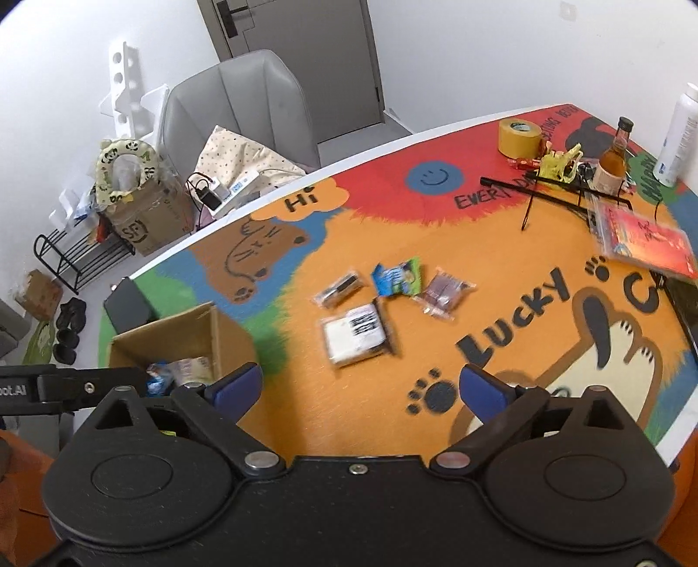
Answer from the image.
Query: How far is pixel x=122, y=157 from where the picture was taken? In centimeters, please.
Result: Around 122.6 cm
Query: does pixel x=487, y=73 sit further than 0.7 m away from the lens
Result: Yes
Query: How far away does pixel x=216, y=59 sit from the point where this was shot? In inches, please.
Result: Around 53.0 in
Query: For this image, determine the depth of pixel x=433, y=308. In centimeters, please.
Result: Around 35.2 cm
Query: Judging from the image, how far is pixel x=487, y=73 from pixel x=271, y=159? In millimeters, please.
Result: Around 843 mm
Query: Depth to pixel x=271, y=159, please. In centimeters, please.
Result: Around 96.4 cm
